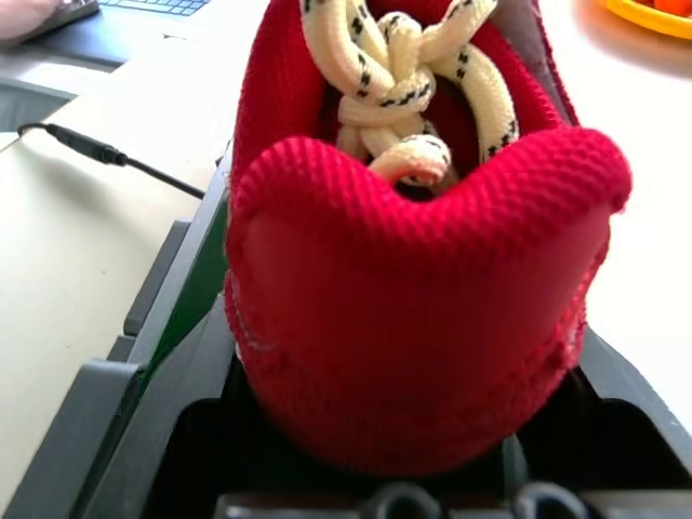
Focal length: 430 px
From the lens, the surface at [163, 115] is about 239 millimetres away.
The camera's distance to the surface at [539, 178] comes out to 53 millimetres.
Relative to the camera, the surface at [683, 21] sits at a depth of 270 millimetres.
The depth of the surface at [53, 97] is 421 millimetres.
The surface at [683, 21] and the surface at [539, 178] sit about 325 millimetres from each other.
